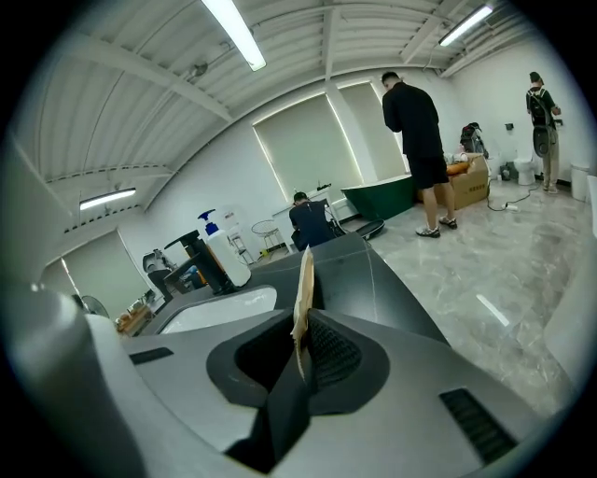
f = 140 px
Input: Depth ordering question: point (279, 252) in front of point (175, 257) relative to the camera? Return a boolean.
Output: True
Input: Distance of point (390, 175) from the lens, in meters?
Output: 2.42
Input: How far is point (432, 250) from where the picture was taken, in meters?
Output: 1.06
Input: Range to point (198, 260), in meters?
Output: 0.33
